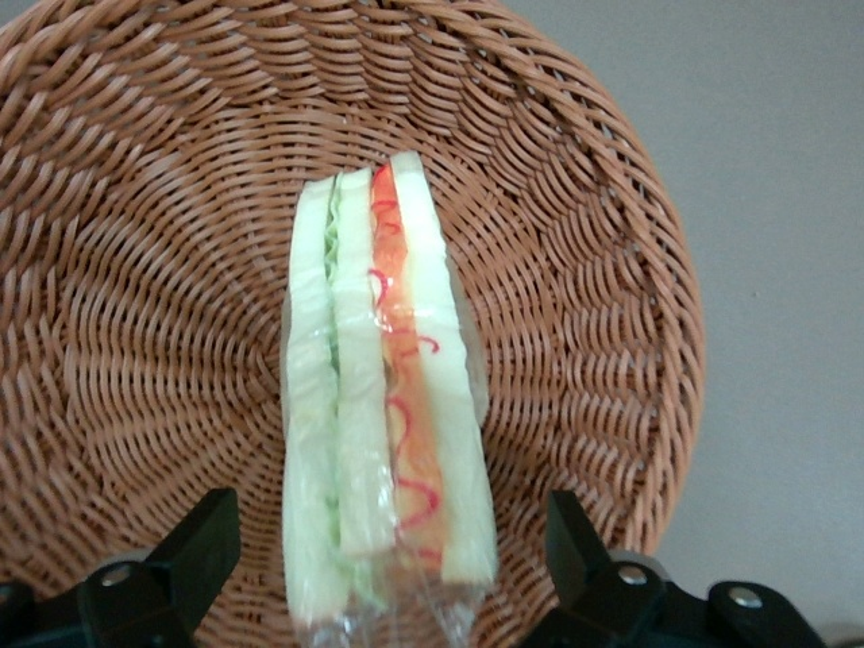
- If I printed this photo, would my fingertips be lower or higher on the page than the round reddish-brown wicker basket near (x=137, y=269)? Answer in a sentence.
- In the photo, the fingertips appear lower than the round reddish-brown wicker basket near (x=137, y=269).
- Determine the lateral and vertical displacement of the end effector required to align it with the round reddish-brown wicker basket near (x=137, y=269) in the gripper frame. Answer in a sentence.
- In the end effector's frame, pointing the fingers straight at the round reddish-brown wicker basket near (x=137, y=269) calls for a shift of 4.4 inches to the left and 2.7 inches up.
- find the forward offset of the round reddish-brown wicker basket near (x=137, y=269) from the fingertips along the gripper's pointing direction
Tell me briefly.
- The round reddish-brown wicker basket near (x=137, y=269): 2.5 inches.
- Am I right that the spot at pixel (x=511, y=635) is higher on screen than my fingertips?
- No.
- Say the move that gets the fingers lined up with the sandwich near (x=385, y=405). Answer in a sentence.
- Move 0.0 inches to the left and 1.5 inches up.
